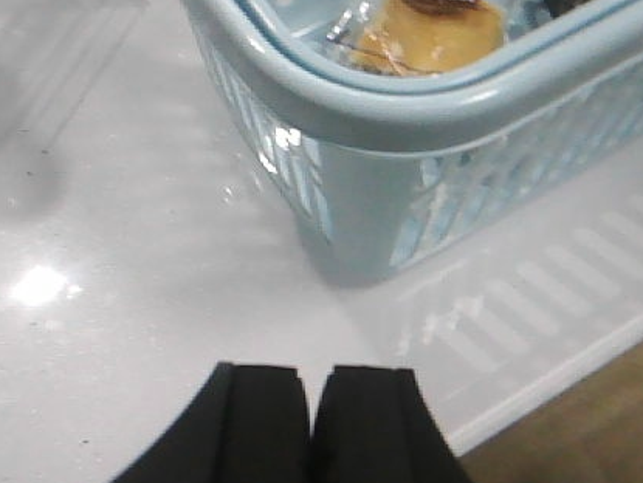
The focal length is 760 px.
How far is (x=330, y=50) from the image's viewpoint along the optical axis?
1.486 feet

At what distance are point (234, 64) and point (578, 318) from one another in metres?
0.23

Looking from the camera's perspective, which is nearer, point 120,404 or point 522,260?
point 120,404

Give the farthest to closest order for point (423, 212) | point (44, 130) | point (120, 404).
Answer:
point (44, 130) → point (120, 404) → point (423, 212)

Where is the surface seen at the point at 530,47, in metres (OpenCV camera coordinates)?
(0.061, -0.057, 0.225)

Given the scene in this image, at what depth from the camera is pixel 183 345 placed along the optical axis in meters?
0.38

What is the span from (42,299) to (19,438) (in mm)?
71

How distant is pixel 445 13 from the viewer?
0.41 m

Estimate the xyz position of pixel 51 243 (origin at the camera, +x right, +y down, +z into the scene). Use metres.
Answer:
(-0.143, 0.001, 0.403)

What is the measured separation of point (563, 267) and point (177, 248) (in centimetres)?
20.2

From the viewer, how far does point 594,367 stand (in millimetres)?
371

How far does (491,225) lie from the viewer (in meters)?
0.41

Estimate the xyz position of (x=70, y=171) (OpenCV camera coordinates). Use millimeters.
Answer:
(-141, -39, 426)

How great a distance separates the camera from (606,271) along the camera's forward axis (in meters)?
0.39

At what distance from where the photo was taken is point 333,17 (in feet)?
1.54

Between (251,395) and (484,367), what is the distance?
28.4cm

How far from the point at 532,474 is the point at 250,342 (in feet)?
2.77

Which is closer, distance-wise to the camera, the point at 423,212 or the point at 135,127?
the point at 423,212

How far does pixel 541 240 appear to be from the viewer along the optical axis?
403 millimetres

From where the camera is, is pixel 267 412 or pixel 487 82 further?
pixel 487 82

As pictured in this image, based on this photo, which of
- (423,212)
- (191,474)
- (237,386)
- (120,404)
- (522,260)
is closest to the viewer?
(191,474)

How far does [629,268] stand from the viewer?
1.294ft

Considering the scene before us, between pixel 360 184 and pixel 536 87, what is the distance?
0.293ft
